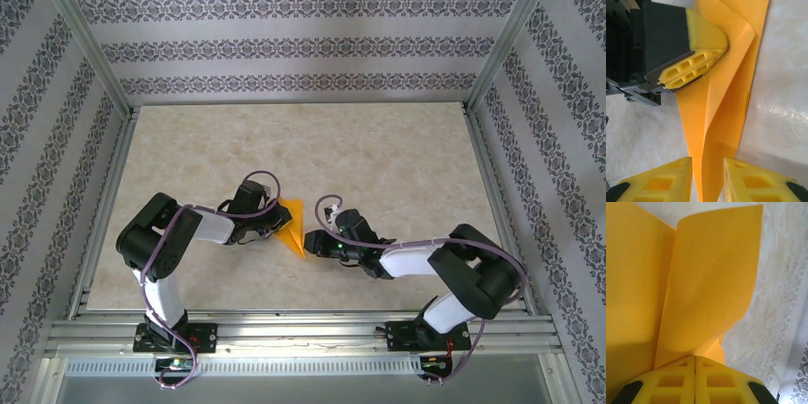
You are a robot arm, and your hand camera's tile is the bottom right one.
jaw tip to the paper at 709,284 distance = 48 mm
